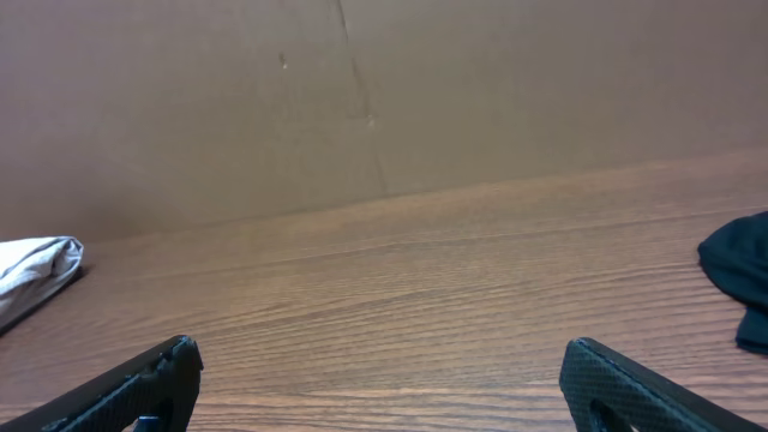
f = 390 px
how far sideways is the black garment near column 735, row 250 from the tool tip Answer: I need to move sideways to line up with the black garment, and the move is 31.5 cm right.
Is the gripper going to be short of the black garment even after moving 60 cm in the direction it points? Answer: no
